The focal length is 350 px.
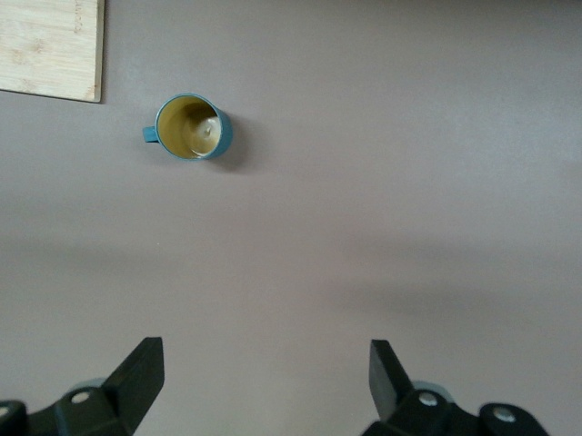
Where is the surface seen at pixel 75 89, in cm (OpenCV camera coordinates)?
(-31.4, -18.7, 50.1)

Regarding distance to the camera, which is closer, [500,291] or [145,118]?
[145,118]

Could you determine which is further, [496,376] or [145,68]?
[496,376]

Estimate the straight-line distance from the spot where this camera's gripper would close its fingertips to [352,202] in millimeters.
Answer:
393

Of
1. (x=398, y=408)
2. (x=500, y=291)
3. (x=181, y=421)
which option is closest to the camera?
(x=398, y=408)

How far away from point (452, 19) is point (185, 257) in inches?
20.61

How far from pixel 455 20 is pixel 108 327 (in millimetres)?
707

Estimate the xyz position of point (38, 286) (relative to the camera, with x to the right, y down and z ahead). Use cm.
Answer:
(-41.4, 10.9, 56.7)

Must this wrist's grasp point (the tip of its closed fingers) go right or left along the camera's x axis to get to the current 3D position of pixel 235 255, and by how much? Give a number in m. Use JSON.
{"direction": "left", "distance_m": 0.080}

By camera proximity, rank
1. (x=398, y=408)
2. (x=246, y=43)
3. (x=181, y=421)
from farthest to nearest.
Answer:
(x=181, y=421) > (x=246, y=43) > (x=398, y=408)

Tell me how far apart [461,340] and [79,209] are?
645 millimetres

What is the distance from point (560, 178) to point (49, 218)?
2.579 feet

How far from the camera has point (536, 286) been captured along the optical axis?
0.554 m

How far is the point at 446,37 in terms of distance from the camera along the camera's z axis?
0.490 m

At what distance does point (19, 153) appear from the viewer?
1.734ft

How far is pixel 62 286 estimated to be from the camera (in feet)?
1.858

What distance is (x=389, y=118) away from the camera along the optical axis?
51.1 centimetres

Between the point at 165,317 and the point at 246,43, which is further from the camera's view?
the point at 165,317

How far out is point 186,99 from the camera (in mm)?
442

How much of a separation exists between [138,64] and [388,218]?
1.416 ft

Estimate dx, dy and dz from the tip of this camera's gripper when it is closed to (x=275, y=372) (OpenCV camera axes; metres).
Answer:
(-0.020, 0.198, 0.424)

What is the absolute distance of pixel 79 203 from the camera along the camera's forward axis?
21.30 inches

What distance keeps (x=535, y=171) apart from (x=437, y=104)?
18.1cm

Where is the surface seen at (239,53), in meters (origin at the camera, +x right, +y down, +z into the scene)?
(-0.076, -0.237, 0.498)

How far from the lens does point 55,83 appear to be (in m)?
0.500

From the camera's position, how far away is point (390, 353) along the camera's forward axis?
13.4cm

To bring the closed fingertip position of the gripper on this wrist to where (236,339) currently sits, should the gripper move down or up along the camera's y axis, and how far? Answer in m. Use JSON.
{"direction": "down", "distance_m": 0.138}
